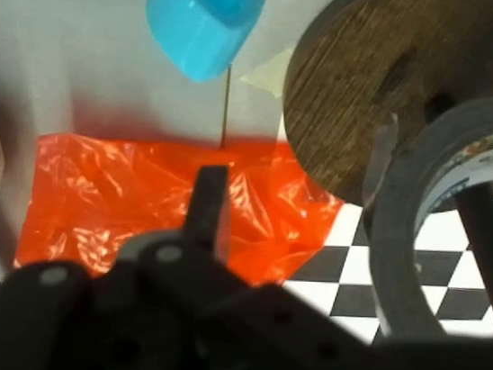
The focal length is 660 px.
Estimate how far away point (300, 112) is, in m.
0.359
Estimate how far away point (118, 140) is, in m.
0.342
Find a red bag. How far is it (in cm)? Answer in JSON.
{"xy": [112, 184], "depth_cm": 35.5}
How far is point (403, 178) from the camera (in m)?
0.205
